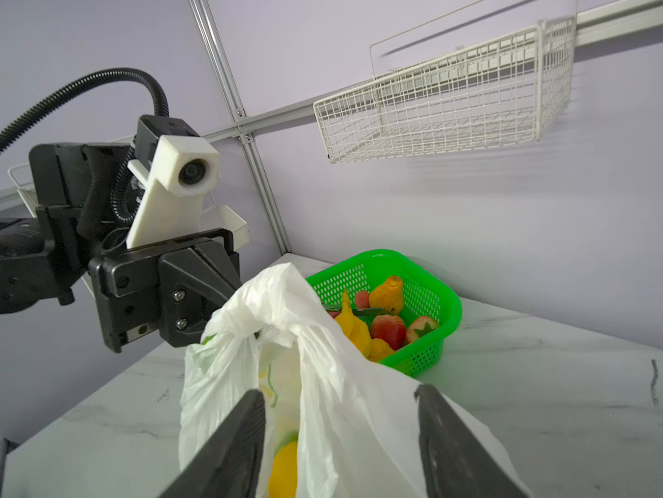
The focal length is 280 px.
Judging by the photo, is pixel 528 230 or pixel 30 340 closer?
pixel 528 230

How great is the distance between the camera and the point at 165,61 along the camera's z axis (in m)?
0.66

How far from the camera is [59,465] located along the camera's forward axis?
486mm

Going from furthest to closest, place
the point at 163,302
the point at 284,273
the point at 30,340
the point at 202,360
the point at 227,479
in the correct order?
the point at 30,340 → the point at 163,302 → the point at 202,360 → the point at 284,273 → the point at 227,479

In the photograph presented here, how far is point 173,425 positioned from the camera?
1.609 ft

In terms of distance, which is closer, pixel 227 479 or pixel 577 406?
pixel 227 479

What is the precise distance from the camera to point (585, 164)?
1.150ft

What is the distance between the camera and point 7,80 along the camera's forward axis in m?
0.50

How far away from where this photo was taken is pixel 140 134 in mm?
173

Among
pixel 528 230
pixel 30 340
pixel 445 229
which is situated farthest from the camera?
pixel 30 340

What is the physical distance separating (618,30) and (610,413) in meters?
0.39

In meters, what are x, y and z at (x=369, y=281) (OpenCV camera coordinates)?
(0.081, 0.063, 0.597)

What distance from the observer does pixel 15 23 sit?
0.49 m

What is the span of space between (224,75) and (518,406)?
35.67 inches

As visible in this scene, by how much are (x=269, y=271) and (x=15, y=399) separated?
2.638 feet

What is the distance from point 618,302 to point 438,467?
499 millimetres

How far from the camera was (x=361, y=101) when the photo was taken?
488mm

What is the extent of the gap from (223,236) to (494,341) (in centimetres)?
43.5

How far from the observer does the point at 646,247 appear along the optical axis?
1.142 feet

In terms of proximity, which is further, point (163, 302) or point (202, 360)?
point (163, 302)

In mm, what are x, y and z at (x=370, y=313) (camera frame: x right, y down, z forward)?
(72, 111, 517)

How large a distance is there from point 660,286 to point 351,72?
54.8cm

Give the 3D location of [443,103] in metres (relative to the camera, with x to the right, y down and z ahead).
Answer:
(0.173, -0.210, 0.420)
